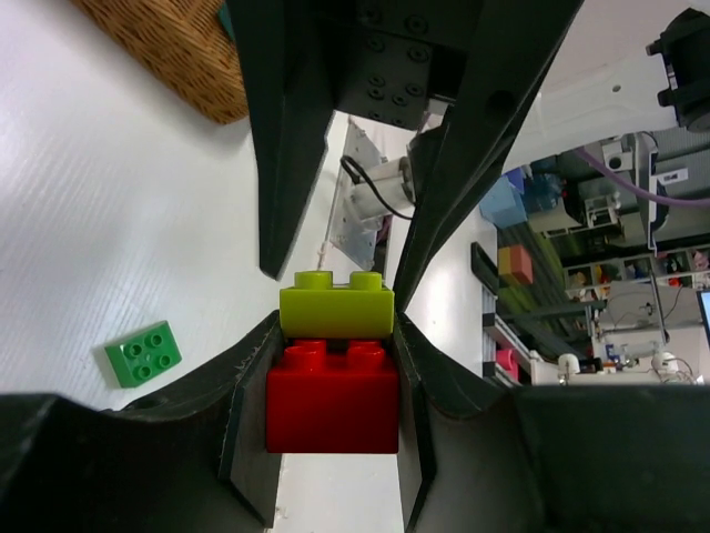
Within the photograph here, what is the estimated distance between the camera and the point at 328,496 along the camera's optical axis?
44.0cm

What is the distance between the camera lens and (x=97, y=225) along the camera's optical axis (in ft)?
0.992

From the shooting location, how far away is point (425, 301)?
2.304 ft

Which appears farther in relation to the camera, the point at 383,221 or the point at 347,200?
the point at 383,221

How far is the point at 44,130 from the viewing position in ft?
0.936

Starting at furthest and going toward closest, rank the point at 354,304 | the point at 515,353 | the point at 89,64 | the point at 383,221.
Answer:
the point at 515,353 → the point at 383,221 → the point at 89,64 → the point at 354,304

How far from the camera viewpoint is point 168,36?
0.326 metres

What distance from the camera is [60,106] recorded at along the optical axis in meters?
0.296

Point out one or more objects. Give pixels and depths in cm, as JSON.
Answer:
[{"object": "red brick", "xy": [334, 412], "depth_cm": 10.3}, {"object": "single green brick", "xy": [145, 353], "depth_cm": 29.7}, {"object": "yellow-green brick", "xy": [335, 312], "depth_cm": 12.1}]

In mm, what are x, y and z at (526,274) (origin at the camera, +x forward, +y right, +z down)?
(2715, 1047, 48)

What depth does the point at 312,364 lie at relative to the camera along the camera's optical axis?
10.8 cm

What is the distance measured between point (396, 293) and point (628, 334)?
3020 millimetres

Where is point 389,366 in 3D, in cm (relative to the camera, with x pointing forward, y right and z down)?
(11.0, 0.8, 2.5)

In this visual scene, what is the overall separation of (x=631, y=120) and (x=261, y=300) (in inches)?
14.99

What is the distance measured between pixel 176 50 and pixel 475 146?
0.308 m

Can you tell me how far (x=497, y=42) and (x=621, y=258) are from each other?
5.526 metres

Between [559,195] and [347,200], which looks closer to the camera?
[347,200]

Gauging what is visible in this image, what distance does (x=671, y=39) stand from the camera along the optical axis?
0.358m
